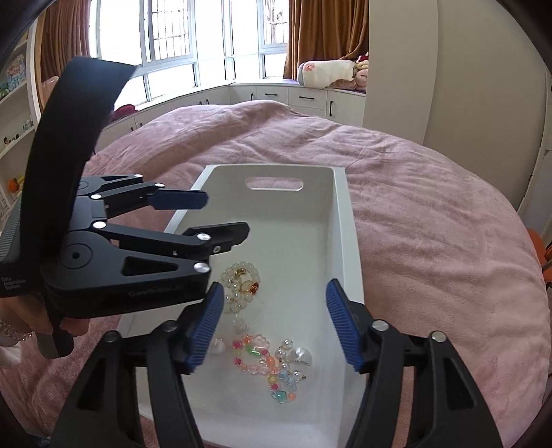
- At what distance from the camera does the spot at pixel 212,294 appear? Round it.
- Roughly 10 cm from the viewpoint.
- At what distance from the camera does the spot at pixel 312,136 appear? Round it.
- Roughly 58 cm from the viewpoint.
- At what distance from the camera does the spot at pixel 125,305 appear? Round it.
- Roughly 7 cm from the viewpoint.
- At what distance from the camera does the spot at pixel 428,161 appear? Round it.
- Roughly 46 cm from the viewpoint.
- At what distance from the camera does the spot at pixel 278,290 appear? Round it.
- Roughly 25 cm from the viewpoint.
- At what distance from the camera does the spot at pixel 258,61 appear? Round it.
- Roughly 197 cm from the viewpoint.
